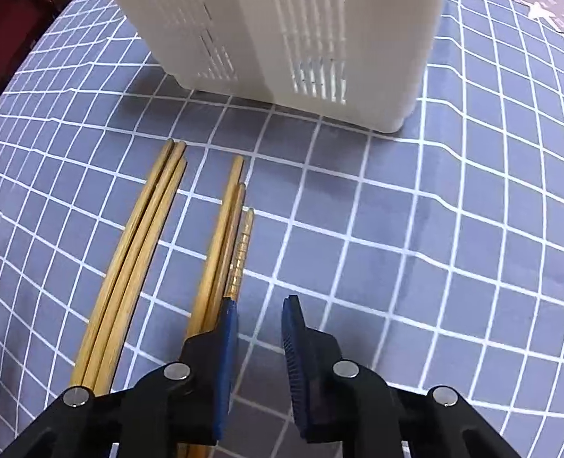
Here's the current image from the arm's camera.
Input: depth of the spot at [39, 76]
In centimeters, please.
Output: About 22.1 cm
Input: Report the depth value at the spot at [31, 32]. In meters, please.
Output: About 0.840 m
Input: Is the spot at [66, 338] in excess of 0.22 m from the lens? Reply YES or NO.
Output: NO
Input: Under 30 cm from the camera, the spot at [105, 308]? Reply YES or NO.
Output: YES
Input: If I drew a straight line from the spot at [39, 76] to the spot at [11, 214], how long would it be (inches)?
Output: About 5.7 in
